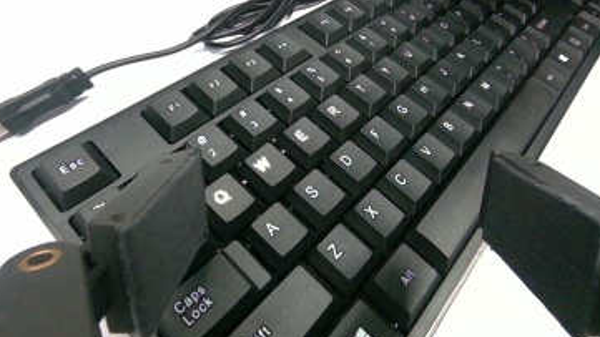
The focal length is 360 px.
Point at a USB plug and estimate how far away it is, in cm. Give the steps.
Location: (15, 115)
Edges: (20, 95), (34, 123)
Apparent span = √((34 − 20)² + (123 − 95)²) = 31 px
True span ≈ 1.2 cm
Distance from the camera = focal length × true span / apparent span = 360 × 1.2 / 31 = 13.9 cm
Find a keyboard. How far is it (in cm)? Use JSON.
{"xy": [348, 118], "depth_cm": 14.5}
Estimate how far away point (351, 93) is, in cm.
15.5
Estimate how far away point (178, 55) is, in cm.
18.0
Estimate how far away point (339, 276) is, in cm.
10.9
